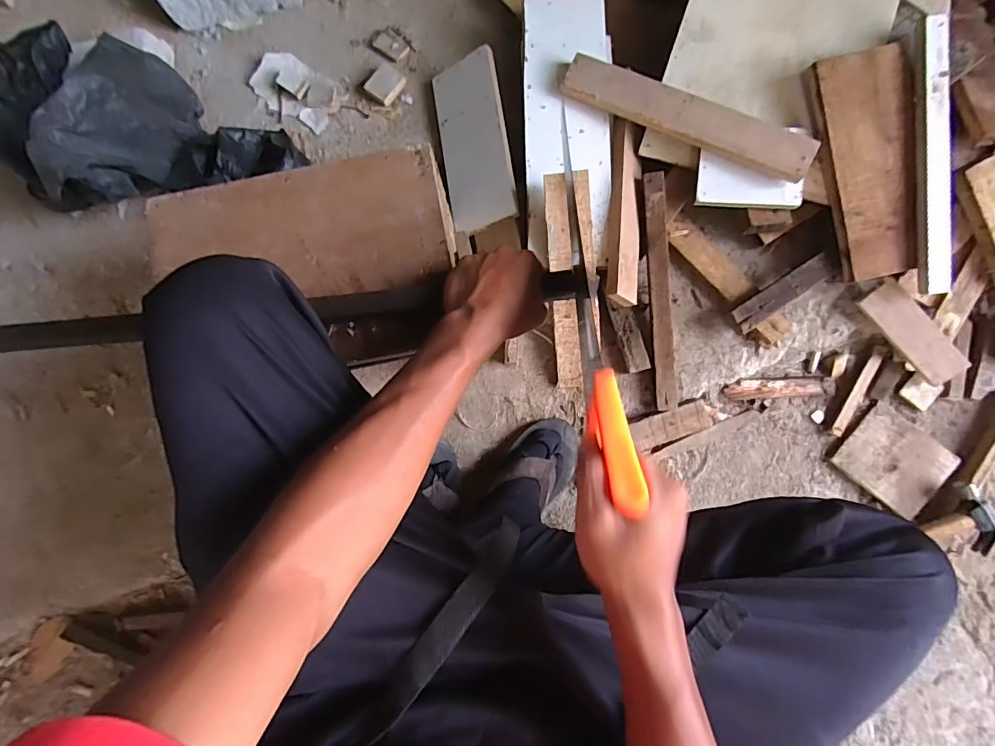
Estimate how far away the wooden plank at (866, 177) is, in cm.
62.6
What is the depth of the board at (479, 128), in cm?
69.4
